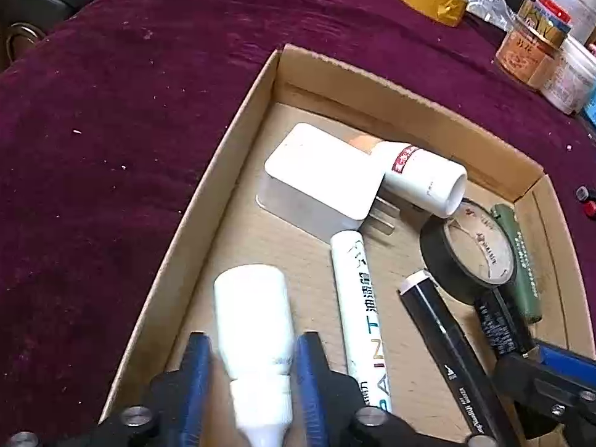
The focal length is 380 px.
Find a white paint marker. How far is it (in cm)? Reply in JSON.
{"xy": [362, 307], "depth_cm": 14.0}
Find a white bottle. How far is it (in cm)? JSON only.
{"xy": [254, 326], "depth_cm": 11.6}
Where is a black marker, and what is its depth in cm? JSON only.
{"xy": [445, 351], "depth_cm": 13.9}
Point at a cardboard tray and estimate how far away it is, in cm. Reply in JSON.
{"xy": [236, 141], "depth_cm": 15.9}
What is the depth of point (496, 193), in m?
0.224
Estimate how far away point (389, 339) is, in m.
0.150
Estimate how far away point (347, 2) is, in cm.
36.6
